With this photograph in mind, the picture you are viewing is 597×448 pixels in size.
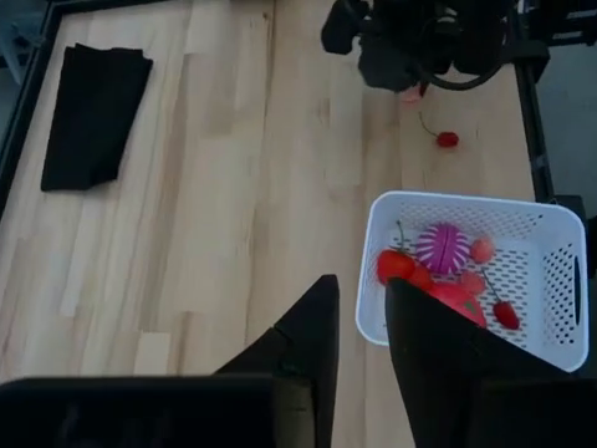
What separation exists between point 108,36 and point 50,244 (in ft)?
1.192

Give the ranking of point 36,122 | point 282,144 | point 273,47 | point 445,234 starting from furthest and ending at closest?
point 36,122 > point 273,47 > point 282,144 > point 445,234

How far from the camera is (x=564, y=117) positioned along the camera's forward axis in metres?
1.329

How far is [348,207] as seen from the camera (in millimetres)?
498

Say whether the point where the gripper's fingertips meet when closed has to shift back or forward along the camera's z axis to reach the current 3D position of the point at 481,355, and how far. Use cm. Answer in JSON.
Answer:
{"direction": "back", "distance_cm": 4.6}

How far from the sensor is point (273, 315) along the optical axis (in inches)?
18.63

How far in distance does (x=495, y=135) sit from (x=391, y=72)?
19.5cm

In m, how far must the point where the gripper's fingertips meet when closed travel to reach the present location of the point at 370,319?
0.308

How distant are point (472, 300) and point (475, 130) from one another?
0.228m

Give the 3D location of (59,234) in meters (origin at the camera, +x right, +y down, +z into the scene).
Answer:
(-0.332, 0.015, 0.579)

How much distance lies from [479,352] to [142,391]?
2.02 inches

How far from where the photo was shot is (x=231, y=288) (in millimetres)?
496

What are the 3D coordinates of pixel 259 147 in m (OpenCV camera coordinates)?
(-0.052, -0.104, 0.556)

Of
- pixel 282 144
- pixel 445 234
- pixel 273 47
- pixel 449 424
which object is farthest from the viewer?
pixel 273 47

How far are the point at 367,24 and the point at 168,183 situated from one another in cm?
33.1

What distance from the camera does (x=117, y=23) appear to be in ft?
2.304

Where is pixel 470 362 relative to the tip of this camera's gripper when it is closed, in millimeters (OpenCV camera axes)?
(9, 1, -48)

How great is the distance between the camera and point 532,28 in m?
0.580

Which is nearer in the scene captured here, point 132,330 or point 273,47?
point 132,330

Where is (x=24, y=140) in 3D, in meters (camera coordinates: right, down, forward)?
(-0.427, -0.131, 0.654)

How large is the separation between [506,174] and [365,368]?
283 mm

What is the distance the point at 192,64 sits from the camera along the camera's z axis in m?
0.635

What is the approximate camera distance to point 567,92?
4.450 feet

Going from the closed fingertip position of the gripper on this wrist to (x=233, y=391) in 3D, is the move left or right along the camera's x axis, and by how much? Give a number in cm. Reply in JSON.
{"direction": "left", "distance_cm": 2.3}

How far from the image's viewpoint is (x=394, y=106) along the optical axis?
532 mm

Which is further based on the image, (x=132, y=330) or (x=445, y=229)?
(x=132, y=330)

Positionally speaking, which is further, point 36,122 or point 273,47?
point 36,122
